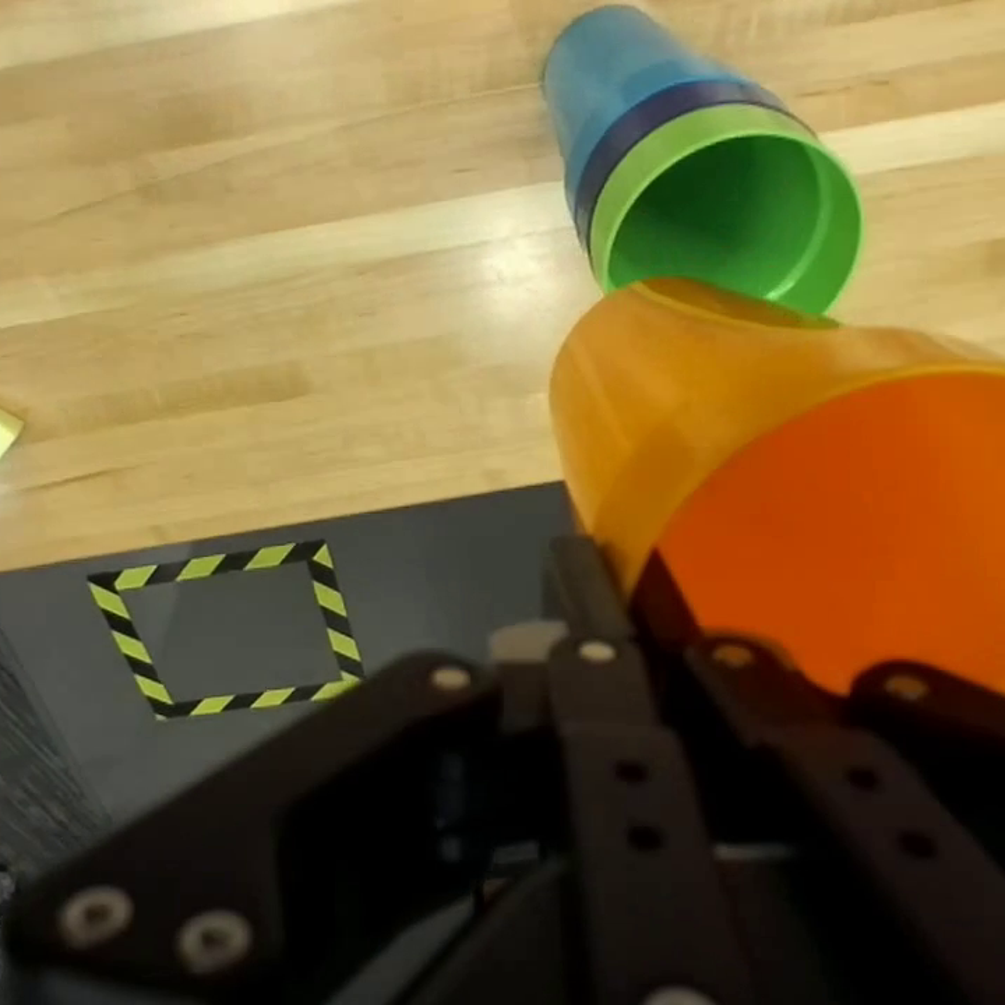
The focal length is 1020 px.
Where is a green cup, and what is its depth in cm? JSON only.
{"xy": [757, 211], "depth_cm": 38.6}
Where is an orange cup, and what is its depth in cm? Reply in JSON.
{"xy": [901, 500], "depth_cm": 21.7}
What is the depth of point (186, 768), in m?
2.21
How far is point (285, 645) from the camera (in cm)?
205.8
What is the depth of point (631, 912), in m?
0.08
